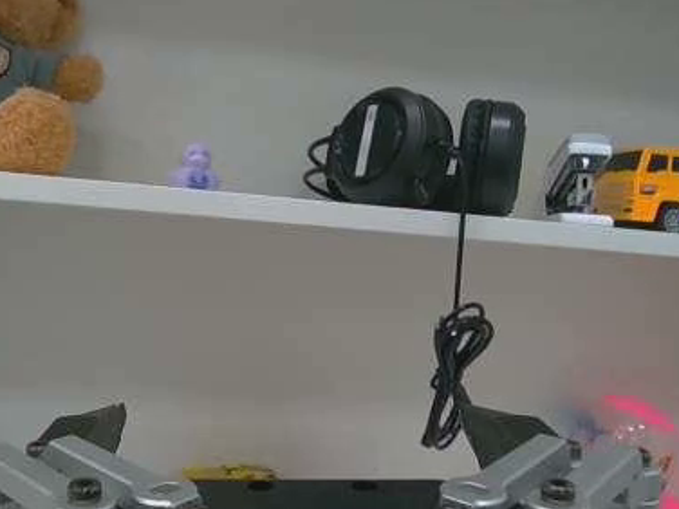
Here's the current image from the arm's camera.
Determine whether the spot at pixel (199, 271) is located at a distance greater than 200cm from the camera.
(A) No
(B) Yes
A
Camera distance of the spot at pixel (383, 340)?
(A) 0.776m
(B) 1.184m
A
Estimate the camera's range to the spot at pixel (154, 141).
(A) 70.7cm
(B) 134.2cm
A
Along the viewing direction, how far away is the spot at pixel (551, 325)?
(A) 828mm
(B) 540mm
A
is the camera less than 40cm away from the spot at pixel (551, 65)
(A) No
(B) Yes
A
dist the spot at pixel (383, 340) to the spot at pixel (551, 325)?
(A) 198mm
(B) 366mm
A
